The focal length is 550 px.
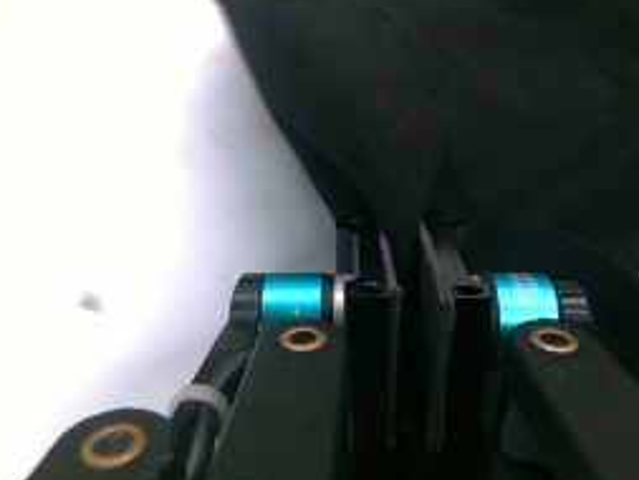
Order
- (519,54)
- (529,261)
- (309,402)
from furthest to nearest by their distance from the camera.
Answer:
(519,54), (529,261), (309,402)

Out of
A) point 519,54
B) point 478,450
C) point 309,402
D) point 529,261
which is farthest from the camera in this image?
point 519,54

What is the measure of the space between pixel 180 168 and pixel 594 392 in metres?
0.12

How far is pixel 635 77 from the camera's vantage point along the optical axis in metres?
0.17

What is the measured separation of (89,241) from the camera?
137 millimetres

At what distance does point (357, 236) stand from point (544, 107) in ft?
0.30

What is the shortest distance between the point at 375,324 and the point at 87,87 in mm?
123

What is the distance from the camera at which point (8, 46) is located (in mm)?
170

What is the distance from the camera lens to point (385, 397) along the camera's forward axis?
0.09 meters

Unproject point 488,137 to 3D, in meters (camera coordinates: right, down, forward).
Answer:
(0.046, -0.028, 0.149)

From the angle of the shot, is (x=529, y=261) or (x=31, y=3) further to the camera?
(x=31, y=3)

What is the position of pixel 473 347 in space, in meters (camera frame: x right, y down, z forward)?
(0.023, 0.016, 0.081)

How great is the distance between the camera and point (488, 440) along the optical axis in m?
0.09

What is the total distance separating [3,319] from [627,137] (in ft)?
0.55

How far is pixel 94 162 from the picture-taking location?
149mm

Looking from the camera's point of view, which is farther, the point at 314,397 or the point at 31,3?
the point at 31,3

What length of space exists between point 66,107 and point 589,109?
151 millimetres

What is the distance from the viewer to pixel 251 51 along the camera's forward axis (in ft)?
0.49

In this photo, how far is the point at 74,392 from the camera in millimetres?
119

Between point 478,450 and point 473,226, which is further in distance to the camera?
point 473,226

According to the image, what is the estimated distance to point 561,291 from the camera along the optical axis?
0.08 meters

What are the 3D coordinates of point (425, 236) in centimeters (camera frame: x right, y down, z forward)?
(1.9, -0.1, 9.9)
